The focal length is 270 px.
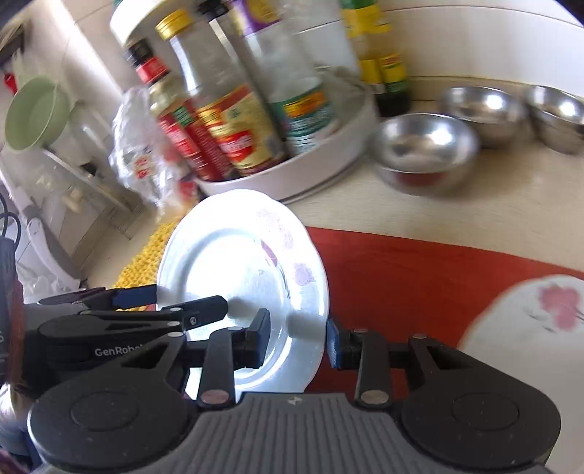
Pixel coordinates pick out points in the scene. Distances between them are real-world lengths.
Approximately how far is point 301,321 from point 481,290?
0.459ft

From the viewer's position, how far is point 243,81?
234mm

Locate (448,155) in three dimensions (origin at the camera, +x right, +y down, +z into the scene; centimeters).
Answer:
(15.7, -9.9, 23.2)

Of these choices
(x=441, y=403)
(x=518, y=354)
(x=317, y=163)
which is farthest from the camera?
(x=317, y=163)

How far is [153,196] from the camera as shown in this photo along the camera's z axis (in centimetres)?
31.6

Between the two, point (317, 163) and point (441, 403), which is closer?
point (441, 403)

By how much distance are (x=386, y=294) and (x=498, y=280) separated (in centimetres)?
9.4

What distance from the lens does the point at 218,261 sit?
197mm

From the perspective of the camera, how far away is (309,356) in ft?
0.443

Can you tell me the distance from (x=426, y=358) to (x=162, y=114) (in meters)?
0.325

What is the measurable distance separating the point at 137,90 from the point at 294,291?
288 millimetres

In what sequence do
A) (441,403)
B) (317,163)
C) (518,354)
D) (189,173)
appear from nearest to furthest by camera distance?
1. (441,403)
2. (518,354)
3. (317,163)
4. (189,173)

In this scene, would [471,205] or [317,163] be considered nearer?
[471,205]

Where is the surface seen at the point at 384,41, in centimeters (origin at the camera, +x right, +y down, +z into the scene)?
(12.5, -29.2, 27.7)

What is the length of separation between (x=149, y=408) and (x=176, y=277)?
18.0 centimetres

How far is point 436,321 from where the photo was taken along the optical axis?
0.176 m

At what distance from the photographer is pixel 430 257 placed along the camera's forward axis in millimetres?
208

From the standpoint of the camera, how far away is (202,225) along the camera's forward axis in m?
0.203

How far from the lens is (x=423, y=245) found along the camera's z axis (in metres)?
0.217

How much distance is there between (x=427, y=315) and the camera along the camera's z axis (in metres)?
0.182

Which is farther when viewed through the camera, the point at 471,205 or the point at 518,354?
the point at 471,205

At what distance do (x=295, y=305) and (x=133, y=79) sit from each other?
1.483ft

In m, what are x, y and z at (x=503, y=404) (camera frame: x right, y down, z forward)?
(0.051, 0.037, 0.044)
